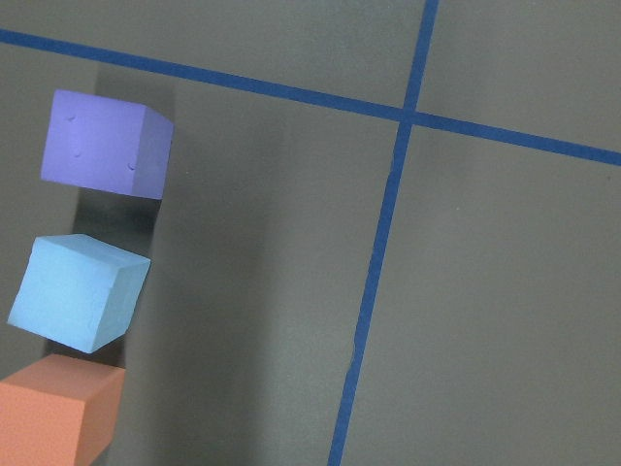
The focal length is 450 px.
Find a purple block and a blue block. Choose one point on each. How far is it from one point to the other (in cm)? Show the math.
Purple block: at (107, 145), depth ≈ 29.0 cm
Blue block: at (79, 293), depth ≈ 28.6 cm
Difference in the image plane ≈ 9.7 cm
Depth difference = 29.0 − 28.6 = 0.4 cm
Distance = √(difference in the image plane² + depth difference²) = √(9.7² + 0.4²) = 9.7 cm
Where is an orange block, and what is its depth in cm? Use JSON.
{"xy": [59, 403], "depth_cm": 28.2}
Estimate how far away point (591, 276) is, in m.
0.352
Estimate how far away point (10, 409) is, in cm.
28.0
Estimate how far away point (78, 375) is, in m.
0.324
